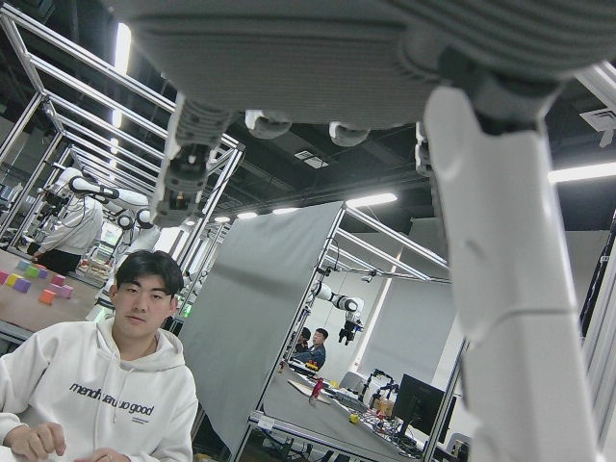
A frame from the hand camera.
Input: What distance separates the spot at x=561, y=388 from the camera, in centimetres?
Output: It's 10.0 centimetres away.
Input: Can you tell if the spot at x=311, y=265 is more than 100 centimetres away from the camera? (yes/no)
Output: yes
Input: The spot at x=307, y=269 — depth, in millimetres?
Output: Depth: 2504 millimetres.
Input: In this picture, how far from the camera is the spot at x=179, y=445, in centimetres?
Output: Approximately 132.2 centimetres.
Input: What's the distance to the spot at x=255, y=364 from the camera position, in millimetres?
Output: Somewhere near 2451 millimetres.
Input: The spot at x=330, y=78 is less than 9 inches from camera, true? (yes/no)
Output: yes
